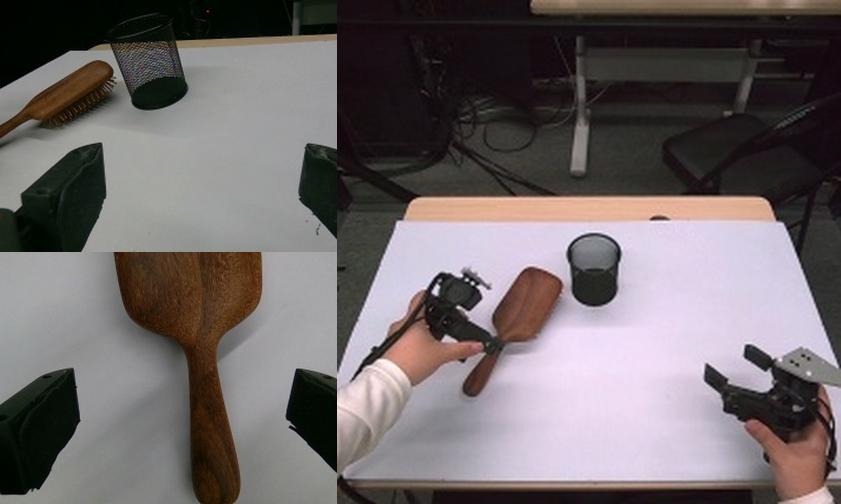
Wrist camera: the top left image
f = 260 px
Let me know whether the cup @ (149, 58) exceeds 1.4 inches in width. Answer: Yes
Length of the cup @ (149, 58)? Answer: 4.9 inches
